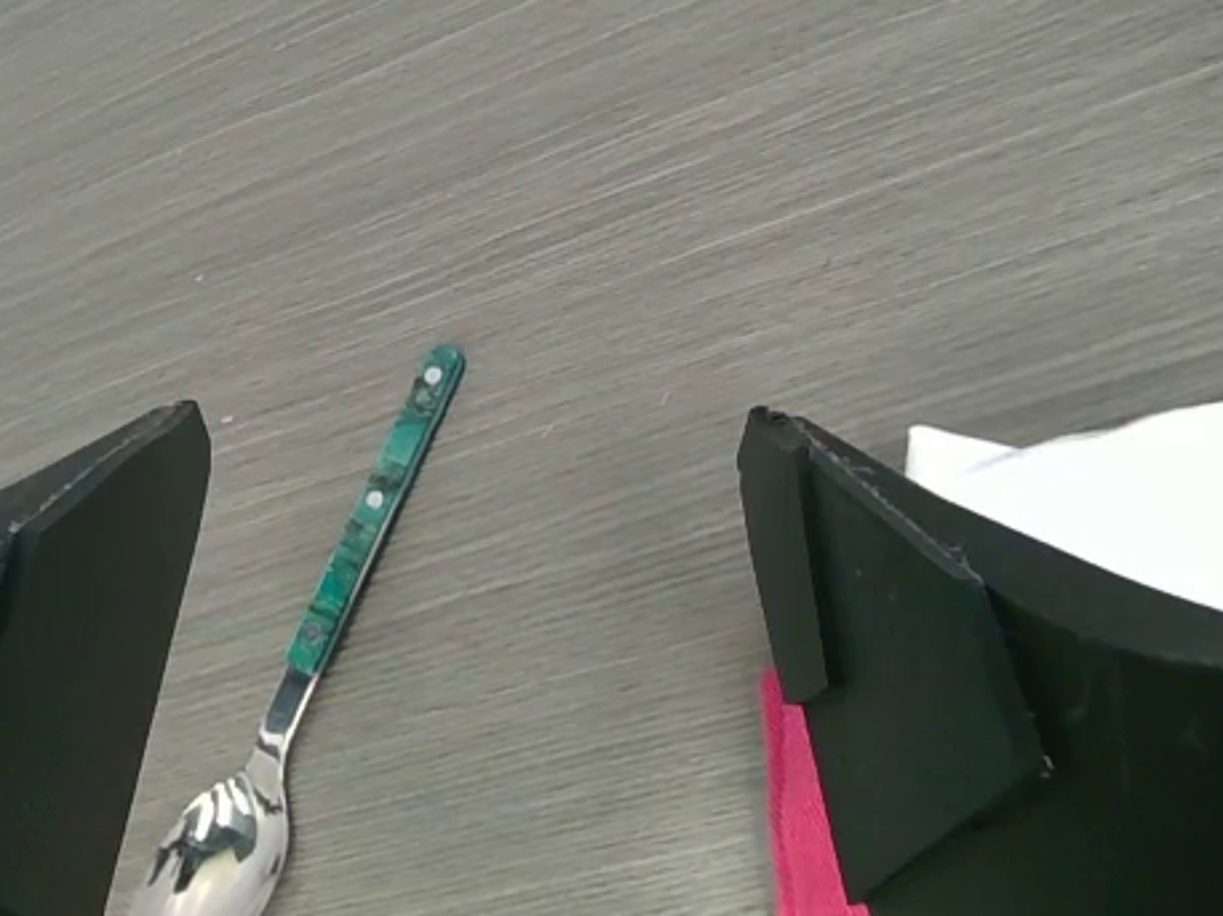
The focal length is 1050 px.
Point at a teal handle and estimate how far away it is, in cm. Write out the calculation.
Location: (391, 479)
Opposite edges: (301, 672), (454, 345)
Size in the image = √((454 − 301)² + (672 − 345)²) = 361 px
Real size ≈ 11.6 cm
Depth = focal length × real size / size in the image = 1050 × 11.6 / 361 = 33.7 cm
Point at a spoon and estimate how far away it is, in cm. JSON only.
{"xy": [206, 890], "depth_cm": 29.6}
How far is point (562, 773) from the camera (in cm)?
30.1
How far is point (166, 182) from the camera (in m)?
0.44
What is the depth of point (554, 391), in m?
0.35
